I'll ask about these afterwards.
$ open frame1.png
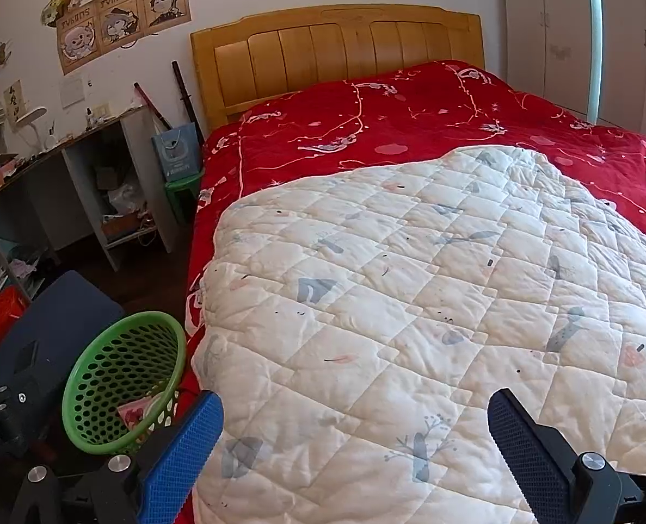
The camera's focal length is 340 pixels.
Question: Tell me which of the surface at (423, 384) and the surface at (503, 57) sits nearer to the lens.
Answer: The surface at (423, 384)

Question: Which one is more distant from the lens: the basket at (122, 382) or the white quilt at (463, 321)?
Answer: The basket

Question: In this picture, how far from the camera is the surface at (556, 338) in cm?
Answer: 25.8 cm

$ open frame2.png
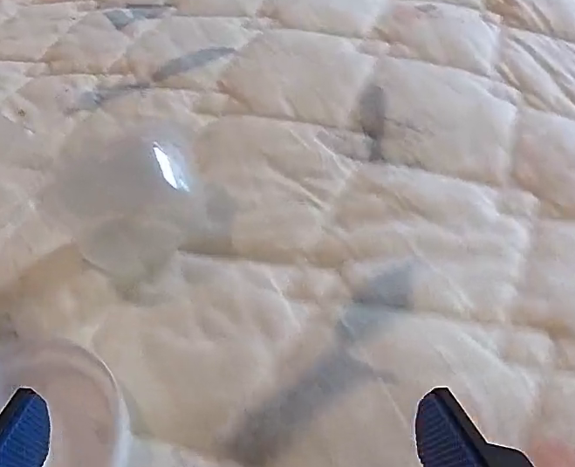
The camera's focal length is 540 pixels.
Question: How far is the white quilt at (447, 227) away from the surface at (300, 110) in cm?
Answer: 9.8 cm

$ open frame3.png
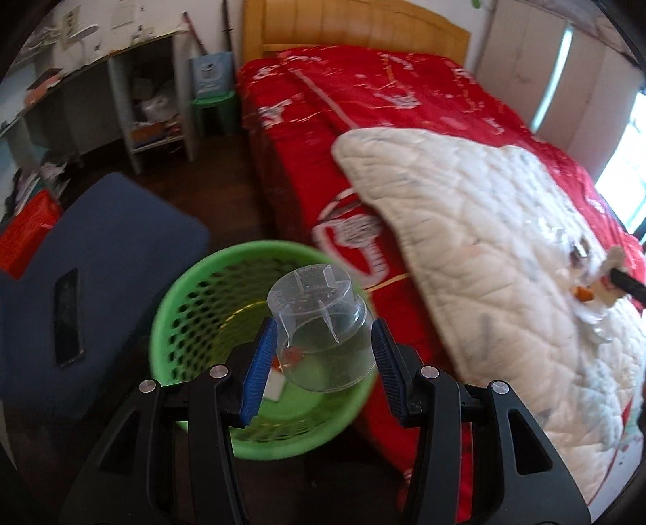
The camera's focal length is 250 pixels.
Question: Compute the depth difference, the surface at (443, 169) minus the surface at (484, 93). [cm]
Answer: -79.4 cm

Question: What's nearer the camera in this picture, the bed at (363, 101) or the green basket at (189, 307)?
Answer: The green basket

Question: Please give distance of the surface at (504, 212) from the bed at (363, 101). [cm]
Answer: 44.3 cm

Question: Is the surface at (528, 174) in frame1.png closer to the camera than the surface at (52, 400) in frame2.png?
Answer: No

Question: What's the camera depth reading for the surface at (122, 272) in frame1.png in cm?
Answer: 158.1 cm

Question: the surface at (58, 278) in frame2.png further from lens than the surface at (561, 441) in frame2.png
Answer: Yes

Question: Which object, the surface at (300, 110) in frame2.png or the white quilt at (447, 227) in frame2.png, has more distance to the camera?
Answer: The surface at (300, 110) in frame2.png

